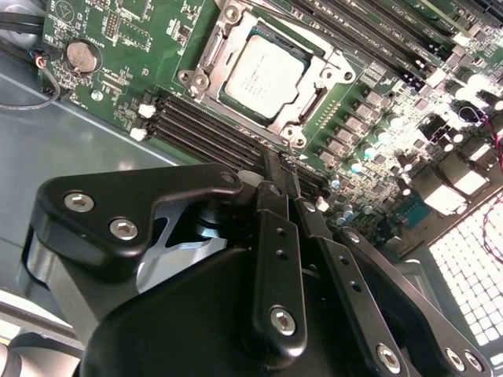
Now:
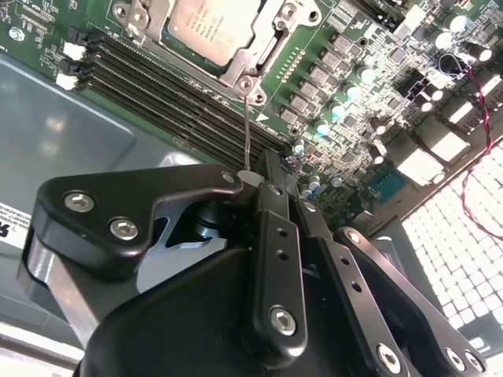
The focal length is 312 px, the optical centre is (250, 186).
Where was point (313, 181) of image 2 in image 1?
[347, 209]
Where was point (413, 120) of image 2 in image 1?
[436, 157]
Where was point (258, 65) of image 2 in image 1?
[300, 116]
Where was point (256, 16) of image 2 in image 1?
[300, 78]
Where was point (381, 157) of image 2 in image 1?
[408, 189]
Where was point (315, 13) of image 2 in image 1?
[349, 73]
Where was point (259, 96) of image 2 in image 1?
[300, 139]
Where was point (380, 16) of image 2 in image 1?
[405, 75]
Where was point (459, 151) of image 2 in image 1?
[479, 186]
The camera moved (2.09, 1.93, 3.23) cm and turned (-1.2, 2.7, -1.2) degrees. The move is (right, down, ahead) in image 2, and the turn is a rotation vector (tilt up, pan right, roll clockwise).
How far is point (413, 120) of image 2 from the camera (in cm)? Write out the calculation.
Match in image 1: (436, 157)
Lens distortion: small
Without the rotation = (436, 157) rotated by (1.2, -2.7, 1.2) degrees = (418, 155)
Parallax in y = 155 - 120 = 35 px
Pixels from centre = 155 - 186 = -31 px
Depth = (focal length · move down - pixels from centre · move ahead) / parallax = (312 · 1.93 - (-31) · 3.23) / 35 = (602.16 - (-100.13)) / 35 = 702.29 / 35 = 20.1 cm
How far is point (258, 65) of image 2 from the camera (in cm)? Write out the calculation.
Match in image 1: (300, 116)
Lens distortion: small
Without the rotation = (300, 116) rotated by (1.2, -2.7, 1.2) degrees = (287, 110)
Parallax in y = 110 - 65 = 45 px
Pixels from centre = 110 - 186 = -76 px
Depth = (focal length · move down - pixels from centre · move ahead) / parallax = (312 · 1.93 - (-76) · 3.23) / 45 = (602.16 - (-245.48)) / 45 = 847.64 / 45 = 18.8 cm
